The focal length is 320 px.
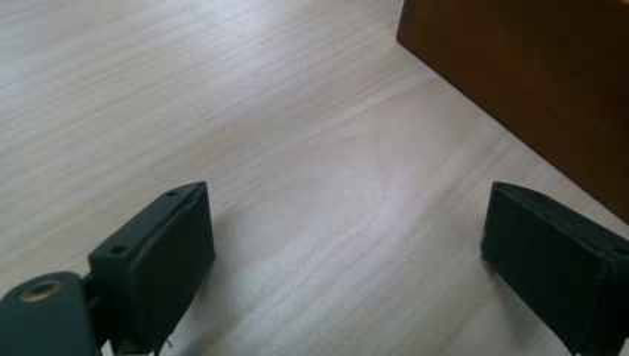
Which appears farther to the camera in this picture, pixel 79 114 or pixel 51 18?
pixel 51 18

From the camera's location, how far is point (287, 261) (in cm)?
11.5

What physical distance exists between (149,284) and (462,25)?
0.145 meters

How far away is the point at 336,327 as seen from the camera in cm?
10.5

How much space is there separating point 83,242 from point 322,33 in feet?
0.455

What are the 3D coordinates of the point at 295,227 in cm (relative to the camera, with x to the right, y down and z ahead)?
(-0.7, 1.8, 12.0)

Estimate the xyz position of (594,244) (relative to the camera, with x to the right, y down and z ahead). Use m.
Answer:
(0.055, 0.013, 0.063)

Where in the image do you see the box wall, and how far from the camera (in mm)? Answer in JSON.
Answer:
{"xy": [533, 67], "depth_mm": 121}

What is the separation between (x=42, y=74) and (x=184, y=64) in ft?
0.203

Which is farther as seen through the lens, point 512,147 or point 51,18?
point 51,18

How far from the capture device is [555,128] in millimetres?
126

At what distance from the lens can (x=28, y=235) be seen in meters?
0.113

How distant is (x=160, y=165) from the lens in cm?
12.8

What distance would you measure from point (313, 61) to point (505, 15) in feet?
0.263

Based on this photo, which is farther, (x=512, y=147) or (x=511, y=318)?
(x=512, y=147)

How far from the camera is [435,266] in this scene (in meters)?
0.115

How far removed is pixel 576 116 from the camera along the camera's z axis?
0.392 ft

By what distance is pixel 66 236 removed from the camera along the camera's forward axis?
114mm
